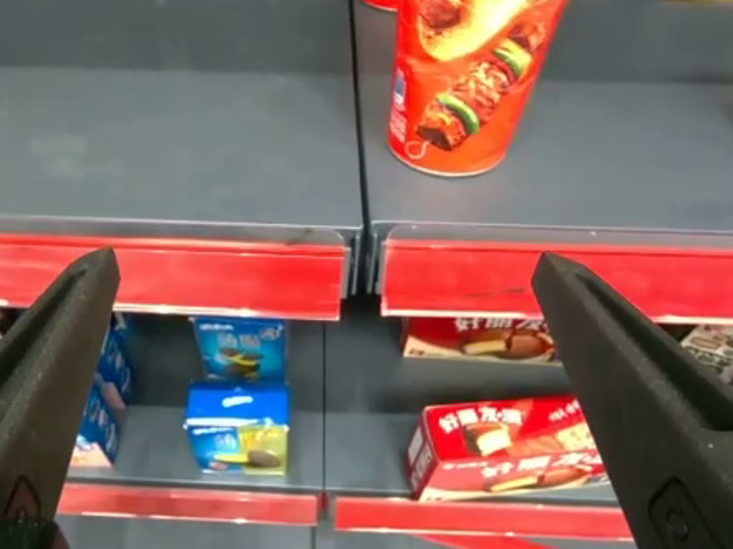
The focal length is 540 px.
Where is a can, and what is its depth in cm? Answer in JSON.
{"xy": [476, 29], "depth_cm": 22.6}
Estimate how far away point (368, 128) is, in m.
0.306
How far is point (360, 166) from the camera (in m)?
0.294
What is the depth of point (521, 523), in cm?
57.8
